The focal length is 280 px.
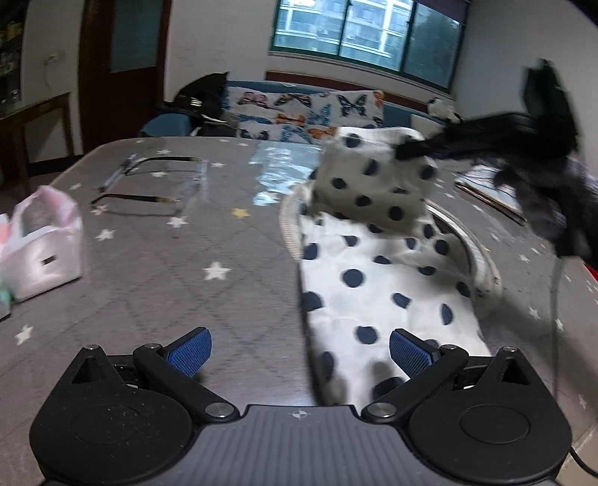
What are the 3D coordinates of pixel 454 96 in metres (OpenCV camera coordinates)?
(1.732, -1.867, 2.371)

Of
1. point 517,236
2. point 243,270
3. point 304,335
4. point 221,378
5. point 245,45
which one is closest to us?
point 221,378

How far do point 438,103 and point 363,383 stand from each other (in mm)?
2544

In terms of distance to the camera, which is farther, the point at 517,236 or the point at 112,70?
the point at 112,70

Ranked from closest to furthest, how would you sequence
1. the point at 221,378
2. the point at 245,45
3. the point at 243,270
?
the point at 221,378
the point at 243,270
the point at 245,45

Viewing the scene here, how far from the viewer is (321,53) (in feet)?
6.992

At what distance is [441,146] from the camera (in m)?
0.200

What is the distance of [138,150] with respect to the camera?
1.516 feet

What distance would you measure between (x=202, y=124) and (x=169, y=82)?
0.800m

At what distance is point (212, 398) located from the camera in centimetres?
6.5

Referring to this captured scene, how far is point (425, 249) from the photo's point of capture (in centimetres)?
29.3

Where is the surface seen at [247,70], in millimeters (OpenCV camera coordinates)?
(-401, -1443, 1701)

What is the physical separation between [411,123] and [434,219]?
1887mm

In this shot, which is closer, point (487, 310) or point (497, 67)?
point (487, 310)

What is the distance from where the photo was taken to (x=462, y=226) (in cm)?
40.3

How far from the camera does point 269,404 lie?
15.8 centimetres

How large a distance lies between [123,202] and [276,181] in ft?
0.732

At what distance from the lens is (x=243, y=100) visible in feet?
5.303

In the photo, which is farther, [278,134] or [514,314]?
[278,134]

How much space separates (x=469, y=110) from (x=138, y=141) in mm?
2993

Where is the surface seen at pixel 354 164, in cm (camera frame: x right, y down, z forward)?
(5.8, -10.5, 28.2)

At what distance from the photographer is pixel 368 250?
28.2cm

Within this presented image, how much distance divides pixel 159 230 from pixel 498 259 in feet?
1.501
